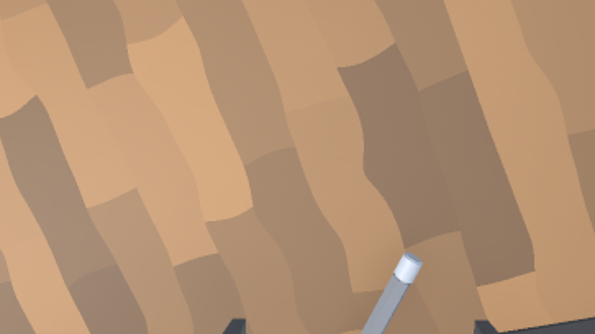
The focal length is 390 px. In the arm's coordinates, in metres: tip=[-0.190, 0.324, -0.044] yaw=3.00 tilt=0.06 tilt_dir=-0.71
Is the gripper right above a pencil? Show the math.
Pencil: at (389, 302)
Where the gripper would land: (359, 307)
Gap right in the picture ≈ 0.014 m
Gap up in the picture ≈ 0.010 m
Picture right, in the arm's axes = (cos(yaw), sin(yaw)) = (cos(3.00), sin(3.00)) = (-0.990, 0.141)
Picture up, in the arm's axes = (-sin(yaw), cos(yaw)) = (-0.141, -0.990)
Move = gap right · picture right + gap up · picture up = 0.014 · (-0.990, 0.141) + 0.010 · (-0.141, -0.990) = (-0.015, -0.008) m
Target = tip + move = (-0.190, 0.324) + (-0.015, -0.008) = (-0.205, 0.316) m
Length of the move = √((-0.015)² + (-0.008)²) = 0.017 m
Lined up (within 0.02 m)? 0.017 < 0.02, so yes
